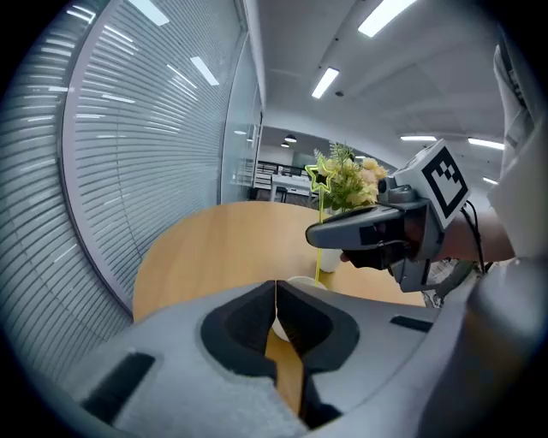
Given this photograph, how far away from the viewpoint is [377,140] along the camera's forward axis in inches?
139.65

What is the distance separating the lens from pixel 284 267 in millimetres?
365

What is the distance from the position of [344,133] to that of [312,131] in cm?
111.3

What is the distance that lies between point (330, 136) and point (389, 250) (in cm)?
483.5

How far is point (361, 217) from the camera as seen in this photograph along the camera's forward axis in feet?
0.376

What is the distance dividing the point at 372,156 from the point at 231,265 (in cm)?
583.3

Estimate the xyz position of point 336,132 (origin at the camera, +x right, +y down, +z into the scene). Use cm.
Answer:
(204.7, -286.2, 359.5)

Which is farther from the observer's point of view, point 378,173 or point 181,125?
point 181,125

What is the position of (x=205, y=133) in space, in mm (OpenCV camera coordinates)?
(-461, -575, 720)

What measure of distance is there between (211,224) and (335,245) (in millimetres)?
507

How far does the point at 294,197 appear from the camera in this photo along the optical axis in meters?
4.140

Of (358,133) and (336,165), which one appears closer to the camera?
(336,165)

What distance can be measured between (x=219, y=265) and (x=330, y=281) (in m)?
0.316

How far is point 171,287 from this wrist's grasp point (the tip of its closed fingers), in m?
0.288

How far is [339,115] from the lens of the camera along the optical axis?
10.716 feet

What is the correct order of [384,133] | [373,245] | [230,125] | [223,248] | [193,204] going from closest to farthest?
[373,245], [223,248], [193,204], [230,125], [384,133]

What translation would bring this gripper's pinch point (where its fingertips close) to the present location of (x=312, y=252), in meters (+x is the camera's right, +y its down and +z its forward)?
(0.129, 0.073, 0.341)

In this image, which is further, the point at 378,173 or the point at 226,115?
the point at 226,115

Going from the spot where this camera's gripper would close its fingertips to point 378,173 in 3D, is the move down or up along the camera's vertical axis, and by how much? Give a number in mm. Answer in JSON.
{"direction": "up", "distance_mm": 154}

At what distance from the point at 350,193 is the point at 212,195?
111.4cm

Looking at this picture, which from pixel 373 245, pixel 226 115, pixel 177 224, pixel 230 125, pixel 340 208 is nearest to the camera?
pixel 373 245

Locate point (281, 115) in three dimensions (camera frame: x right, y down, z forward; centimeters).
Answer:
(21.5, -323.8, 342.2)

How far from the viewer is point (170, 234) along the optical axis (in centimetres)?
39.6

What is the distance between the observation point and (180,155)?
538 millimetres

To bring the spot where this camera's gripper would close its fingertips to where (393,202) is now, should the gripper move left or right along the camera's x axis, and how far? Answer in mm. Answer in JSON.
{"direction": "right", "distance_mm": 138}

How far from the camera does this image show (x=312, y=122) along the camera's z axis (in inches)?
137.87

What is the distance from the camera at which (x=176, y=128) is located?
45.0 cm
